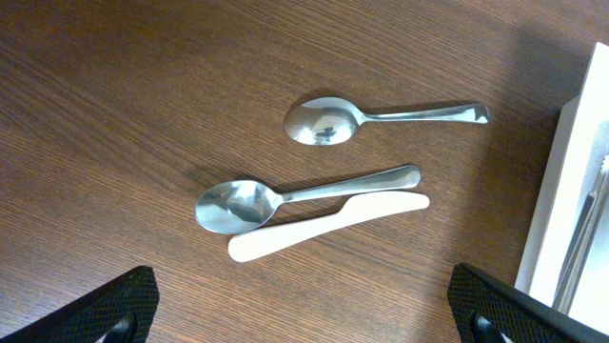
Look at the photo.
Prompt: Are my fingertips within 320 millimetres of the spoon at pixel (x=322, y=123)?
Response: Yes.

